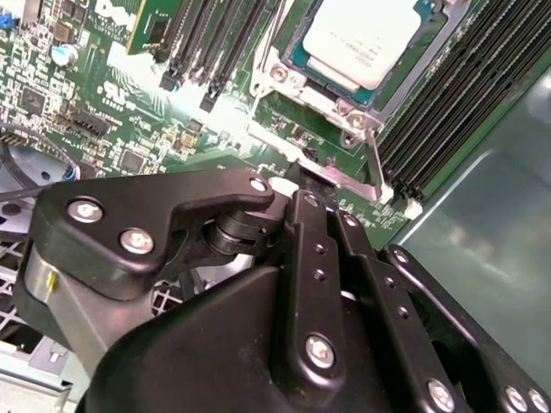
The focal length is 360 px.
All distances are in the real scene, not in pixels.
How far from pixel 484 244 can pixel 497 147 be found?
5.5 centimetres

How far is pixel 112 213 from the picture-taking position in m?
0.075

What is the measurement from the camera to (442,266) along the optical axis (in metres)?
0.184

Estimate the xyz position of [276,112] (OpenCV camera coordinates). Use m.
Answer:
(0.001, -0.050, 0.190)

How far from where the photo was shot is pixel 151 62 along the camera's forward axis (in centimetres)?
16.6

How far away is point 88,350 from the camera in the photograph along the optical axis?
65mm

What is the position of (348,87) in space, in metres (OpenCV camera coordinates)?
(0.036, -0.059, 0.175)

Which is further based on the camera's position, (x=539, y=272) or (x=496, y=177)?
(x=496, y=177)

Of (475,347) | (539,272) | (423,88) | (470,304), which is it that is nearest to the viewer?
(475,347)

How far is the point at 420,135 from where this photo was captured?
18.9 cm

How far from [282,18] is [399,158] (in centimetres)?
9.4

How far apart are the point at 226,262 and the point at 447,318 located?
65 mm

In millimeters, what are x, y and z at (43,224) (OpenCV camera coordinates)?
(-43, 3, 67)

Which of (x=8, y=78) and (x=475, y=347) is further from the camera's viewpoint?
(x=8, y=78)

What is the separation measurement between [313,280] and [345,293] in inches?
0.81

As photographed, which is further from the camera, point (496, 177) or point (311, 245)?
point (496, 177)

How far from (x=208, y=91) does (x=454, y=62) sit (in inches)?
4.70

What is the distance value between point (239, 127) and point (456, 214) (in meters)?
0.126

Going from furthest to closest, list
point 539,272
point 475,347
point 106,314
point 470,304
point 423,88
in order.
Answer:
1. point 423,88
2. point 470,304
3. point 539,272
4. point 475,347
5. point 106,314

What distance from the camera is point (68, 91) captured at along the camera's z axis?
18.8 centimetres

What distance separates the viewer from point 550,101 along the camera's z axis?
0.168 meters

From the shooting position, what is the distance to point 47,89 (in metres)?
0.188

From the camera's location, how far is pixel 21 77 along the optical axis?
0.185 m
